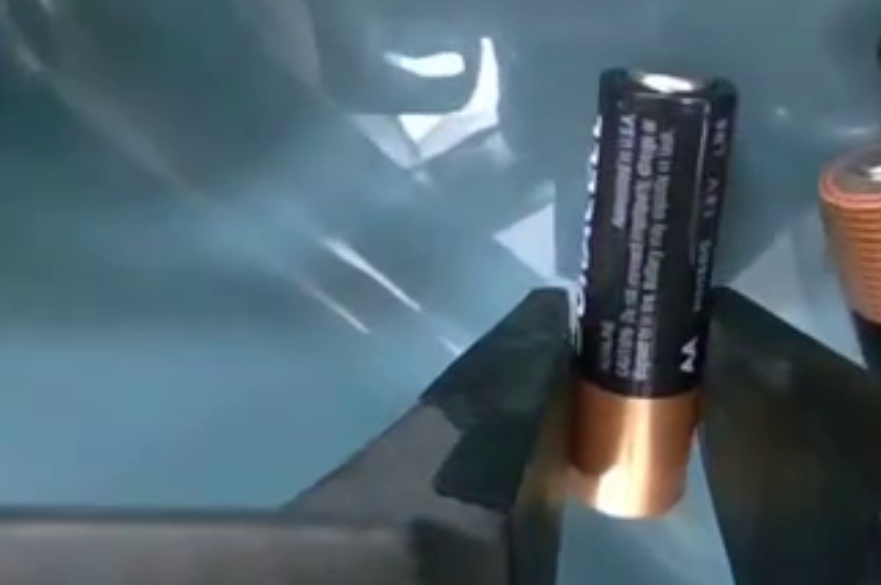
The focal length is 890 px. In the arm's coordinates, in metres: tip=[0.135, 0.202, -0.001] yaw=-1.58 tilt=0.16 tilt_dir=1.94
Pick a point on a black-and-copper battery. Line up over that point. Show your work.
Black-and-copper battery: pixel (658, 228)
Spot straight below the gripper: (643, 331)
Gap right in the picture ≈ 0.002 m
Gap up in the picture ≈ 0.021 m
Picture right, in the arm's axes = (cos(yaw), sin(yaw)) = (cos(-1.58), sin(-1.58)) = (-0.009, -1.000)
Picture up, in the arm's axes = (-sin(yaw), cos(yaw)) = (1.000, -0.009)
Move = gap right · picture right + gap up · picture up = 0.002 · (-0.009, -1.000) + 0.021 · (1.000, -0.009) = (0.021, -0.002) m
Target = tip + move = (0.135, 0.202) + (0.021, -0.002) = (0.156, 0.200) m
Distance to move = √(0.021² + (-0.002)²) = 0.021 m
Lined up before moving (within 0.02 m)? 0.021 ≥ 0.02, so no
